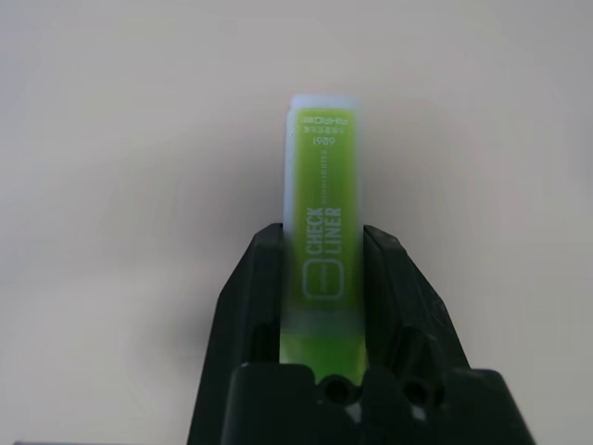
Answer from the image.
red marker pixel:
red marker not found
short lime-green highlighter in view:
yes
